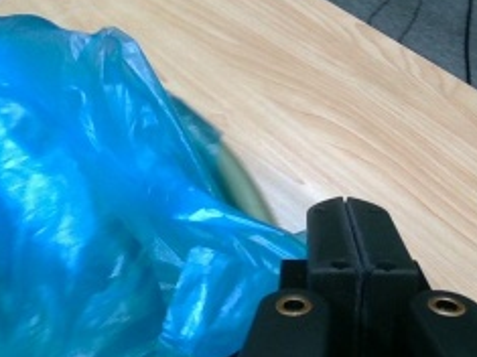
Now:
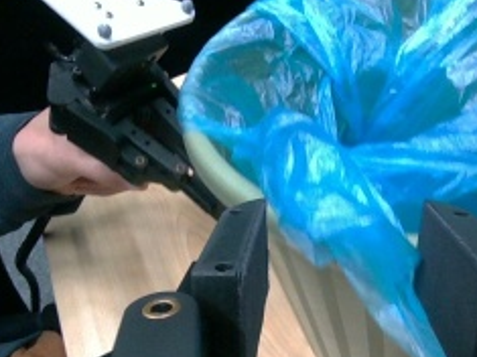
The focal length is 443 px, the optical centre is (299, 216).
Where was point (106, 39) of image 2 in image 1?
out of view
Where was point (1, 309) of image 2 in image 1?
out of view
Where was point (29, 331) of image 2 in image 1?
out of view
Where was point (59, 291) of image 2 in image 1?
out of view
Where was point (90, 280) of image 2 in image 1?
out of view
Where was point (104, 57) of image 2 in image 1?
out of view
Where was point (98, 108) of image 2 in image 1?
out of view
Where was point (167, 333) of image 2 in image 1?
on the gripper
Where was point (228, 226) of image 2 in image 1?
on the gripper
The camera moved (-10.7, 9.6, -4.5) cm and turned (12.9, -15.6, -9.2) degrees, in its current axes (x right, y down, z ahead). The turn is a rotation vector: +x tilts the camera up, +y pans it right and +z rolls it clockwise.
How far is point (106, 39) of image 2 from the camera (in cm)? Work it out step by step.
Match in image 1: out of view, so can't triangulate
Estimated depth ≈ 22.1 cm
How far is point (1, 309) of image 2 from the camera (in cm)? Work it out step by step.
Match in image 1: out of view, so can't triangulate
Estimated depth ≈ 52.7 cm
